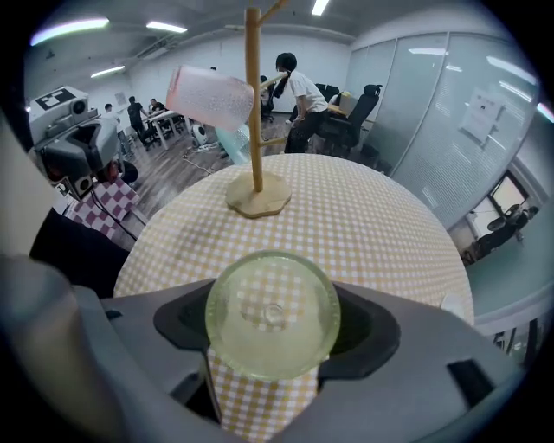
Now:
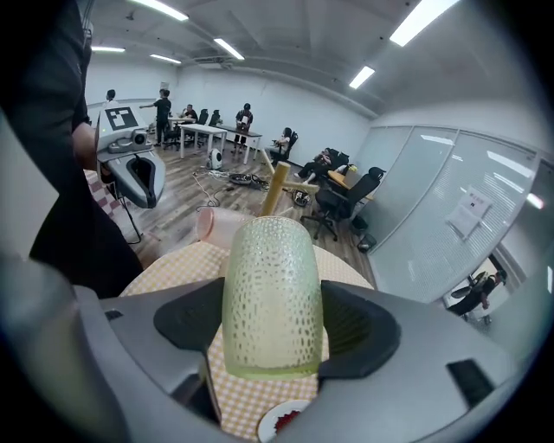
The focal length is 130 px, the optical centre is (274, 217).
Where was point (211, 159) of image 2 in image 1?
[195, 136]
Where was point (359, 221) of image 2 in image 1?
[368, 150]
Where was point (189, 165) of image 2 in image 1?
[176, 152]
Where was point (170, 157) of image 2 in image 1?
[156, 154]
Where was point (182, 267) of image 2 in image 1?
[183, 210]
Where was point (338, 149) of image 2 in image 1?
[323, 82]
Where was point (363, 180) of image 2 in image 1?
[360, 101]
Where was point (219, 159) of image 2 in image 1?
[203, 133]
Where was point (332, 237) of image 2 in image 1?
hidden
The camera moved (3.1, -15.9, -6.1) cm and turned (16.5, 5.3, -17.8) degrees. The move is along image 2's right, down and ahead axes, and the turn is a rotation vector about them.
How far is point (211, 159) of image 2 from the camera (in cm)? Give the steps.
In image 1: (195, 136)
Lens distortion: too large to triangulate
Depth by eye: about 234.1 cm
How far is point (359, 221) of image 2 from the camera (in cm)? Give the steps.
In image 1: (368, 150)
Lens distortion: too large to triangulate
Depth by eye: about 228.5 cm
